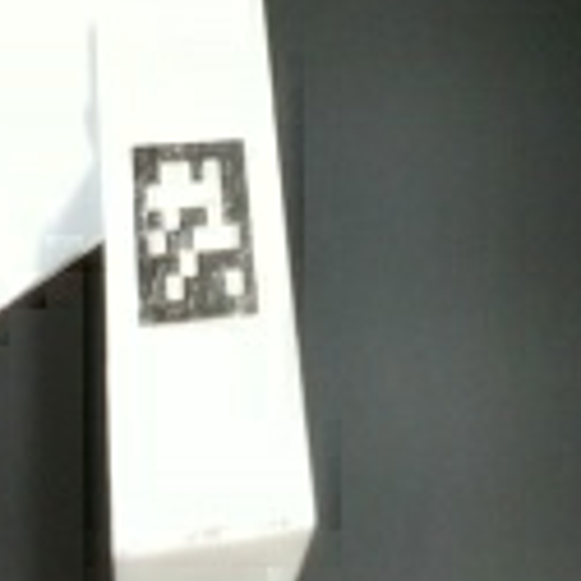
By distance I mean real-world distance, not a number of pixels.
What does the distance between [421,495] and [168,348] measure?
0.06m

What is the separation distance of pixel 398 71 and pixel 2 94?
9.0cm

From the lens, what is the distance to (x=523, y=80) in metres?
0.18

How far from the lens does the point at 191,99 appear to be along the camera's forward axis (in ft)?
0.42

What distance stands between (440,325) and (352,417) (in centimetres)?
2.4

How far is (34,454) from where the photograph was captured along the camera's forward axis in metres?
0.13

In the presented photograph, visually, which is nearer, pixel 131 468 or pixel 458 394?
pixel 131 468

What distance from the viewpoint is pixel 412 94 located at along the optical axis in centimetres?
17.3

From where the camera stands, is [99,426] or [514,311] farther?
[514,311]

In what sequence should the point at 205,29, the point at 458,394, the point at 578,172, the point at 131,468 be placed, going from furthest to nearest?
the point at 578,172 > the point at 458,394 > the point at 205,29 > the point at 131,468

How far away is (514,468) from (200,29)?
79mm

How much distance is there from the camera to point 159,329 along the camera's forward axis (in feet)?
0.37

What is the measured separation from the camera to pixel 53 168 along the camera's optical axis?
15.1 cm

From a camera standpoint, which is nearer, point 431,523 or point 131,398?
point 131,398

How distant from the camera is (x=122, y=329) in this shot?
0.370ft

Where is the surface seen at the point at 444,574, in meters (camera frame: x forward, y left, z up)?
(0.141, -0.029, -0.031)

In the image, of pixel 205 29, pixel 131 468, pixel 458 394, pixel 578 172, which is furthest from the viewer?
pixel 578 172

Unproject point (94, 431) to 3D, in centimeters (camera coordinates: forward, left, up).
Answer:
(13.7, 3.7, -1.5)

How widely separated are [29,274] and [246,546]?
0.06 metres

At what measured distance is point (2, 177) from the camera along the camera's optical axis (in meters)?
0.15

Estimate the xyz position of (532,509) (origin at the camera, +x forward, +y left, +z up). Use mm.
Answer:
(148, -48, -25)

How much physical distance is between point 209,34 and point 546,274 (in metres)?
0.08

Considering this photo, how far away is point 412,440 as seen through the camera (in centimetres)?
14.8
